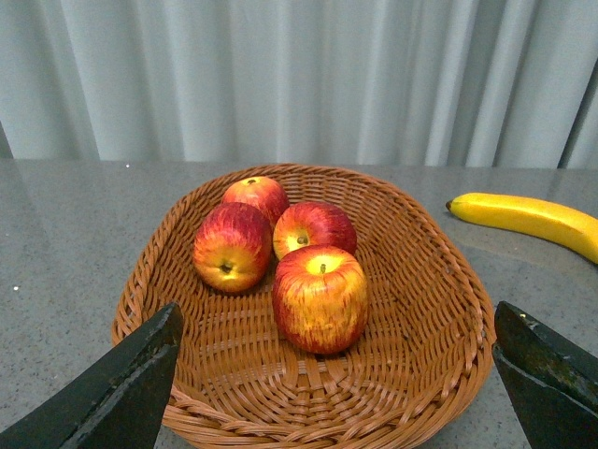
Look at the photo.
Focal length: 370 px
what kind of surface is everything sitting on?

a grey speckled countertop or table

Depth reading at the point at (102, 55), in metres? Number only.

0.57

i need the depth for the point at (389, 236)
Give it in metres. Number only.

0.37

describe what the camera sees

A round wicker basket holding four red and yellow apples sits on a grey speckled surface, with a banana off to the right, a pale curtain-like backdrop behind and dark gripper fingers at the lower edges.

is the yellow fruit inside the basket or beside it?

The banana is outside the basket, on the surface to its right.

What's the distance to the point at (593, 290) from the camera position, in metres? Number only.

0.36

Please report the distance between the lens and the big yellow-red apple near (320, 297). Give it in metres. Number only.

0.24

